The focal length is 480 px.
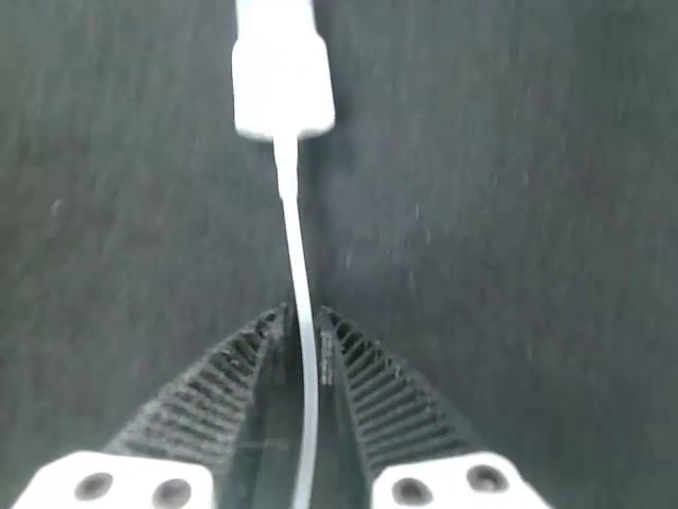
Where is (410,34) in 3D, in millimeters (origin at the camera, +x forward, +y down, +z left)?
(146, -67, -19)

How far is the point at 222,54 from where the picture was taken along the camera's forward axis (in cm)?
14.2

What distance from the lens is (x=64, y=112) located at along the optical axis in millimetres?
136

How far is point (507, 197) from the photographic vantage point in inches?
5.90

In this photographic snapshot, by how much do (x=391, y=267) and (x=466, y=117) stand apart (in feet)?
0.172

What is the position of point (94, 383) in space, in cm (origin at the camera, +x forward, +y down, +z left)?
(13.6, 3.6, 7.1)

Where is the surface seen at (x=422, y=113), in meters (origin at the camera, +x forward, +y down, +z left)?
(0.146, -0.043, -0.023)

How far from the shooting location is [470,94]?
0.487 ft

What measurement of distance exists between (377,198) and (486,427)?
78 mm

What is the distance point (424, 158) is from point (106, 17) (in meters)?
0.101

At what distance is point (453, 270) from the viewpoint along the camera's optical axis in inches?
5.79

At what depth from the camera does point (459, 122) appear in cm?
14.8

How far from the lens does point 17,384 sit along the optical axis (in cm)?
13.2

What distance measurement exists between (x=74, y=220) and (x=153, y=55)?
2.07 inches

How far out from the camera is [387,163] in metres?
0.145

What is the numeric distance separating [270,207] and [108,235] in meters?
0.046

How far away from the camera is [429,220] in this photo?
14.6 cm

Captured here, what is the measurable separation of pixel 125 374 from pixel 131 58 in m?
0.091
